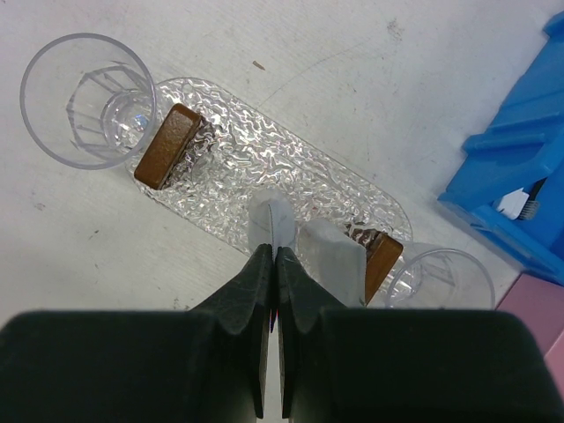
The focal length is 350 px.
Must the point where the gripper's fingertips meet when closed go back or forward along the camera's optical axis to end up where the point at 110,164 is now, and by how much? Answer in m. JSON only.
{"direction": "forward", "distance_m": 0.070}

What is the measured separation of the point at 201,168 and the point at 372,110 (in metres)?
0.166

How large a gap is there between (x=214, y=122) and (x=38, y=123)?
13.4 cm

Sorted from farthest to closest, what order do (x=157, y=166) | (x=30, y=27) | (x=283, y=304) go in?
1. (x=30, y=27)
2. (x=157, y=166)
3. (x=283, y=304)

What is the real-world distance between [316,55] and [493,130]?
0.168m

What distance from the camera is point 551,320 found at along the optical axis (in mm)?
293

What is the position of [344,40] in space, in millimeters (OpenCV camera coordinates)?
(58, -153, 313)

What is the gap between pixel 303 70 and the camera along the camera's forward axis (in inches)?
12.30

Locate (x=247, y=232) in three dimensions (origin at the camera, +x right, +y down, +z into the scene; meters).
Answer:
(-0.030, 0.020, 0.322)

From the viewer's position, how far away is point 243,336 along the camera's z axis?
54 mm

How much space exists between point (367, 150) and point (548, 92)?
146 mm

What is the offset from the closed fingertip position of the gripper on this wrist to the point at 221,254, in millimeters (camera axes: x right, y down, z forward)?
(-51, 22, 174)

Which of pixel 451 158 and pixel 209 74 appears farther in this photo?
pixel 451 158

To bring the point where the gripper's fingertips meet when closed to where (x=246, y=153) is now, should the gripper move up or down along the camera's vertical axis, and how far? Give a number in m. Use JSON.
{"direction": "up", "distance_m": 0.070}

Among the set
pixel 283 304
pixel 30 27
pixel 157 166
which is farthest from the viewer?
pixel 30 27

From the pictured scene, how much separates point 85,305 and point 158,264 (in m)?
0.078

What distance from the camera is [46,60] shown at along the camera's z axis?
0.695 feet

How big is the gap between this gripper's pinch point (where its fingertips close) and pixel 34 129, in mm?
177

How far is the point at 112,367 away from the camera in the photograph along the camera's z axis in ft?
0.098

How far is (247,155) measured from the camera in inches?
12.35

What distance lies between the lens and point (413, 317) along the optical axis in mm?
33

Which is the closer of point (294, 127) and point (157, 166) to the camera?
point (157, 166)

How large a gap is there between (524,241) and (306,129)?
0.684 ft

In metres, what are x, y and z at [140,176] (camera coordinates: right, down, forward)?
(-0.093, -0.022, 0.231)

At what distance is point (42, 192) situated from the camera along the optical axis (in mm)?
305

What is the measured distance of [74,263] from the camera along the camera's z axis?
1.027 feet
